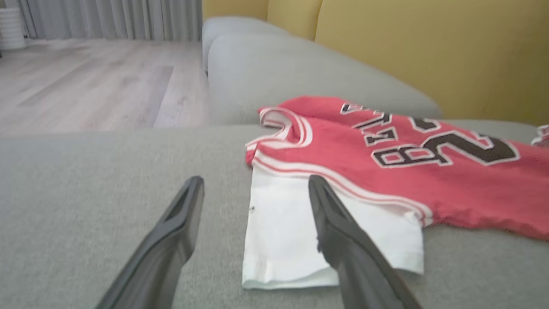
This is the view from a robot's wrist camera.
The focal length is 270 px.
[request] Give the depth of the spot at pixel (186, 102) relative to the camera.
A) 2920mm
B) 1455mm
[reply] B
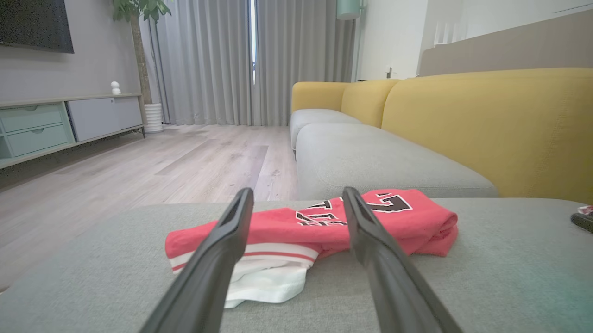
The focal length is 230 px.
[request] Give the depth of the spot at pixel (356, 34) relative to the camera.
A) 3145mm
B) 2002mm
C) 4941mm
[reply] A
